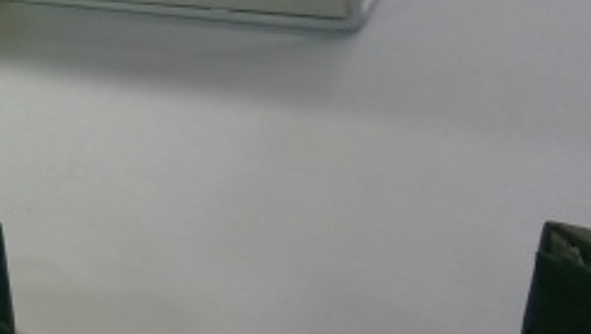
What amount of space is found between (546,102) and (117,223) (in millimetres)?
143

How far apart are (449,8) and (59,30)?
17.5cm

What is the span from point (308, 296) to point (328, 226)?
0.92 inches

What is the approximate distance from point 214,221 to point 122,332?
4.5 cm

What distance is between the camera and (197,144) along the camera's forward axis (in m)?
0.189

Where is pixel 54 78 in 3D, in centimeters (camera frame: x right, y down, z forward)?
(-10.7, -4.0, 22.6)

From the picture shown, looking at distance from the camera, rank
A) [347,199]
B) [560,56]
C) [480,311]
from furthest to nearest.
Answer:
[560,56] → [347,199] → [480,311]

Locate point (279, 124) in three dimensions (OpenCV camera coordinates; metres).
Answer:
(-0.006, -0.015, 0.189)

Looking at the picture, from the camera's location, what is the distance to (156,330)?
0.480 ft

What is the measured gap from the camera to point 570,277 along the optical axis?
3.27 inches

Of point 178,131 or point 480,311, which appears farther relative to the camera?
point 178,131

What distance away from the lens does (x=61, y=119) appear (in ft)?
0.682

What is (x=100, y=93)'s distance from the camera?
214mm

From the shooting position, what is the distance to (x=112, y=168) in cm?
18.7

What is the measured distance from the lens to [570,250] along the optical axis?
0.280 ft

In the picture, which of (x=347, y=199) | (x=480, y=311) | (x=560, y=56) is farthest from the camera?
(x=560, y=56)

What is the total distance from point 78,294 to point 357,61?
128mm

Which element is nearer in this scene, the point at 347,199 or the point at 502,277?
the point at 502,277

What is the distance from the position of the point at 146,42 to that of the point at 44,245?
10.3cm

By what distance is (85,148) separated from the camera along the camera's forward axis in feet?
0.641

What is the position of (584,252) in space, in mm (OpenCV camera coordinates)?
(42, 13, 83)

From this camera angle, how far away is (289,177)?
17.4 cm

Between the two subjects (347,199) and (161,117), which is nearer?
(347,199)
